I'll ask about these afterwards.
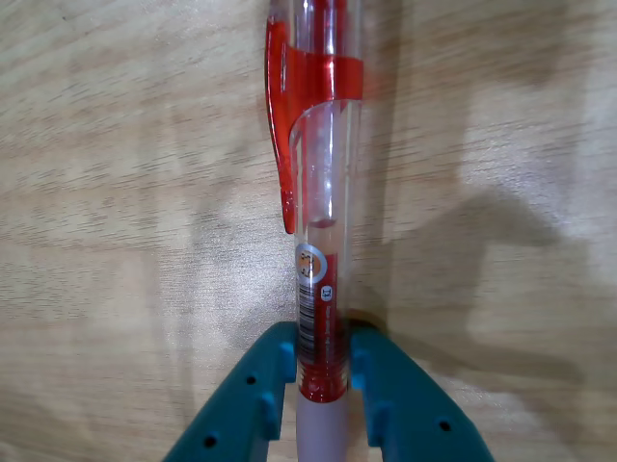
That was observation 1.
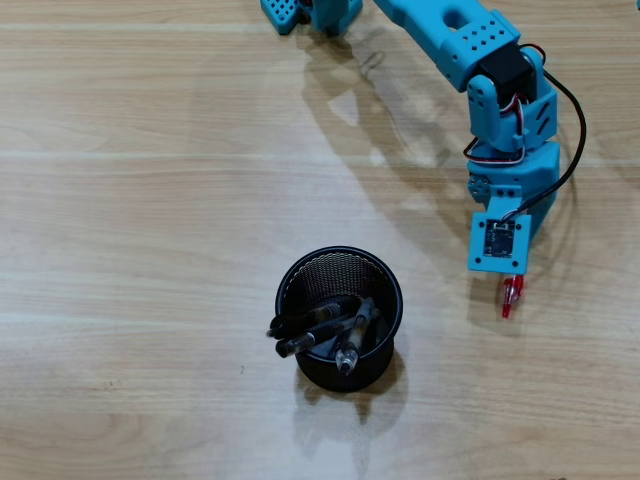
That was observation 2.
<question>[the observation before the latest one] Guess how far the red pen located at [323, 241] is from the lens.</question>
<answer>about 10.8 cm</answer>
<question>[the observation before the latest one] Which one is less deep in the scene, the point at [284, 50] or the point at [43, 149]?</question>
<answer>the point at [284, 50]</answer>
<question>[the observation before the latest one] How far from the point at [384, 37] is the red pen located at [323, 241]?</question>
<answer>about 6.6 cm</answer>
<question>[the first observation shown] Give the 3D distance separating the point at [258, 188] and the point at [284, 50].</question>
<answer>about 5.0 cm</answer>
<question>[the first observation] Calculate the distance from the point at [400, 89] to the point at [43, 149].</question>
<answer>about 16.1 cm</answer>
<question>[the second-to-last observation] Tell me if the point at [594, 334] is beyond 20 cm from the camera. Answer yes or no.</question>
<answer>no</answer>
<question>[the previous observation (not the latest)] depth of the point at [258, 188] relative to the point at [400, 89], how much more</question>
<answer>about 2.6 cm</answer>
